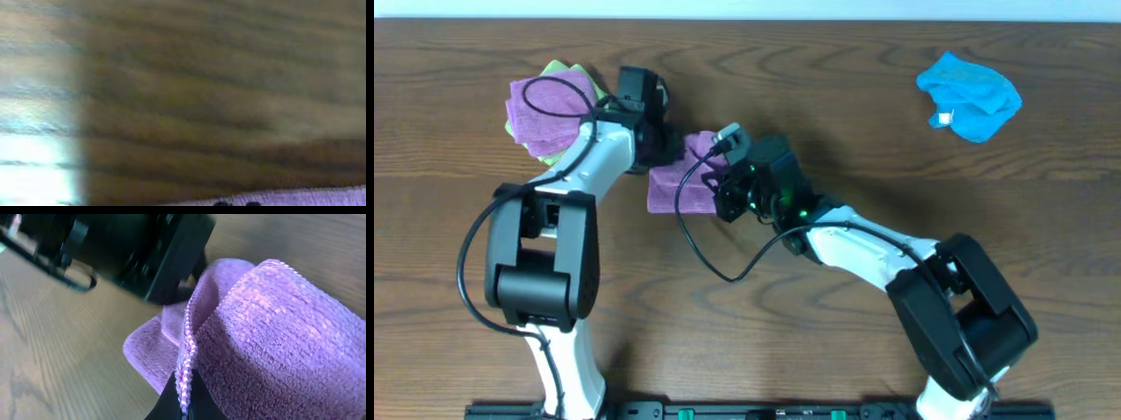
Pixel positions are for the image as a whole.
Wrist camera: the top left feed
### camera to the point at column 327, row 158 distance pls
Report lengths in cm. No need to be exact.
Approximately 12 centimetres

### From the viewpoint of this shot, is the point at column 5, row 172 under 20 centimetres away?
Yep

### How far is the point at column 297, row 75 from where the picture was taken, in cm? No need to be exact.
Approximately 12 centimetres

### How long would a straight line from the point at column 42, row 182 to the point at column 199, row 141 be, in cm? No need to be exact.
Approximately 5 centimetres

